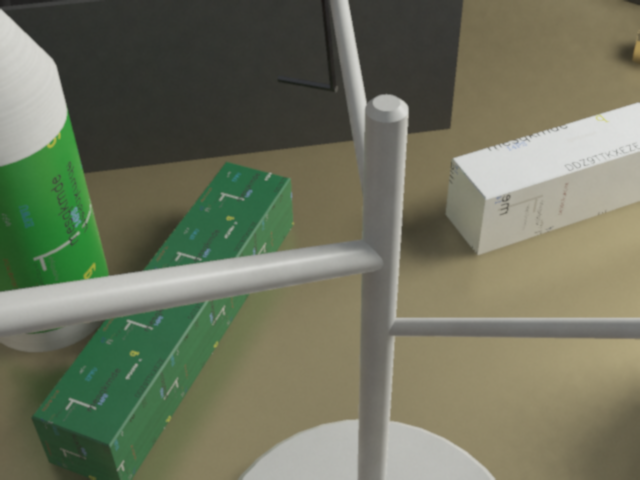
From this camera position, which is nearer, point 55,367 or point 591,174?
point 55,367

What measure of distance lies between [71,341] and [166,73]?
6.68 inches

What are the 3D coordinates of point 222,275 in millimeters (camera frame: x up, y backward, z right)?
(-9, -228, -24)

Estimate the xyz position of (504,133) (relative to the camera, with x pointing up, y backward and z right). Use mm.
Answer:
(71, -619, 122)

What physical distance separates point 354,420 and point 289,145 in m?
0.225

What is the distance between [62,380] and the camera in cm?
43.1

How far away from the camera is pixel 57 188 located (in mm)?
434

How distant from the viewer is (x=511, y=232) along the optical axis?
0.536 m

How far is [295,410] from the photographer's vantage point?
0.464 m

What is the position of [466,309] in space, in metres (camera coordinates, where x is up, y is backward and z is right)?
(-0.038, -0.509, 0.080)

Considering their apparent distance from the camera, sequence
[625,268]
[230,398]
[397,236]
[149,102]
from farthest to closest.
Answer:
1. [149,102]
2. [625,268]
3. [230,398]
4. [397,236]

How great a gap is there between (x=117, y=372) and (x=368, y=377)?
17.1 centimetres

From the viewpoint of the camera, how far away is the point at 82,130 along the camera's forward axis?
0.574 meters

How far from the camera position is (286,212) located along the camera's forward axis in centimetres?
54.0

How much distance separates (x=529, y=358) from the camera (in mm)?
484

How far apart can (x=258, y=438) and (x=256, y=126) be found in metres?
0.221

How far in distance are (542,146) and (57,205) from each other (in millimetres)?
273

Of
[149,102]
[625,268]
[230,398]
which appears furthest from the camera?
[149,102]

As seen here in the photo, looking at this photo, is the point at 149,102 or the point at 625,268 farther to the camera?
the point at 149,102

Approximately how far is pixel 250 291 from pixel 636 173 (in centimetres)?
37.7

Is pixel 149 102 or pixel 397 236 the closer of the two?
pixel 397 236

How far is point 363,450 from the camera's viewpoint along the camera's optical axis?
33.5 cm

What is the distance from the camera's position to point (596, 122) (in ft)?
1.816
